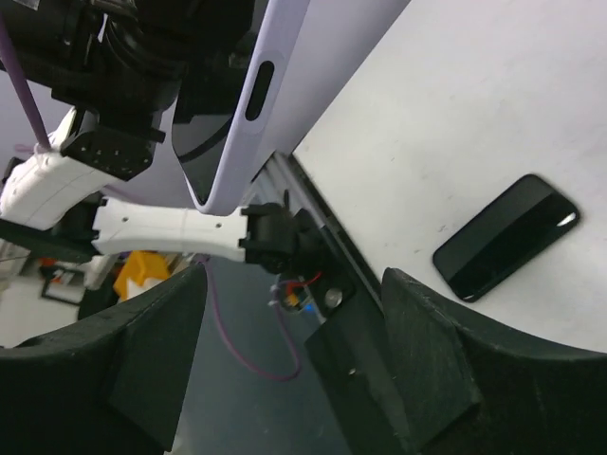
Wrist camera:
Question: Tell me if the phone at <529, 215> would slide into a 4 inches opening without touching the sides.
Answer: Yes

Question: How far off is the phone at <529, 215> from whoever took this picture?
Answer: Around 15 inches

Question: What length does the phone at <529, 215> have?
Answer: Around 6 inches

